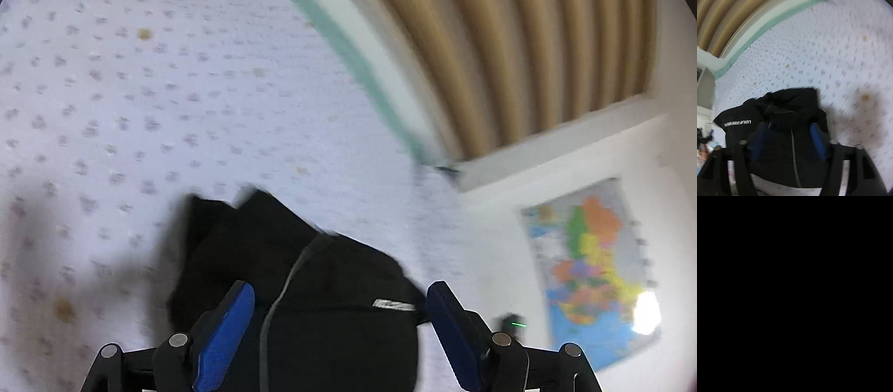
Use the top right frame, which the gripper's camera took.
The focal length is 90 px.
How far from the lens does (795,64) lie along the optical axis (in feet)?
1.200

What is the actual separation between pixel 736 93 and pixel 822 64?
59.6cm

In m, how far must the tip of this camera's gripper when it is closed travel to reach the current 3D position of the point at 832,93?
0.182

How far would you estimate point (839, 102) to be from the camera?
0.773 feet

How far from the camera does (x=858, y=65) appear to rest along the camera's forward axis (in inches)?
8.80

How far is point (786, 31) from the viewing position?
0.487 metres

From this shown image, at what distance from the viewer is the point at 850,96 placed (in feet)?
0.723

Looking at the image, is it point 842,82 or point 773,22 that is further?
point 773,22

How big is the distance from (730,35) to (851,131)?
1.089m

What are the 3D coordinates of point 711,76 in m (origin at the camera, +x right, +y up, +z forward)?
(-1.347, 0.375, 1.024)

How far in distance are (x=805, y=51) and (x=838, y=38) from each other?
0.155 meters

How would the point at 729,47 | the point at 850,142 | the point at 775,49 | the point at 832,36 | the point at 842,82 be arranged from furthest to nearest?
the point at 729,47
the point at 775,49
the point at 832,36
the point at 842,82
the point at 850,142

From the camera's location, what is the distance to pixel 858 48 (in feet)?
0.761

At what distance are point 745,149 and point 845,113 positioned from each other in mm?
235

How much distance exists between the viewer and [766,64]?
484mm

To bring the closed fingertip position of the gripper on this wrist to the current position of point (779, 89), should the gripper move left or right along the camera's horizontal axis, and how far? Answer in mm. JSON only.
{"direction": "left", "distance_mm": 56}

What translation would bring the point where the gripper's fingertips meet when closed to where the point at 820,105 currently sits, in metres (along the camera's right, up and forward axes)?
(0.085, 0.019, 0.140)

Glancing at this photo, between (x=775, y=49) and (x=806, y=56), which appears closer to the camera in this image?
(x=806, y=56)

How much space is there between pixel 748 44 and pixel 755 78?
1.668 feet

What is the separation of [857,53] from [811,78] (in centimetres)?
19.1

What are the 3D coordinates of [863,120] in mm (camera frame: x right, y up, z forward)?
(177, -55, 184)

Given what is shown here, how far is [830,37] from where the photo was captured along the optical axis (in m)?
0.306

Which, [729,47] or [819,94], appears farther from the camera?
[729,47]

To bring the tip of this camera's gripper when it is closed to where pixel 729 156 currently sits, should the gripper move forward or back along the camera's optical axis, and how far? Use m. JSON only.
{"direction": "back", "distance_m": 0.076}

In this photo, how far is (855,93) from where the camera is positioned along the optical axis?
8.41 inches

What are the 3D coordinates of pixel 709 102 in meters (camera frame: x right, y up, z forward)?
(-1.213, -0.046, 0.898)

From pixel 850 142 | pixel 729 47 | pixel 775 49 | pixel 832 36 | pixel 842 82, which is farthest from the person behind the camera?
pixel 729 47
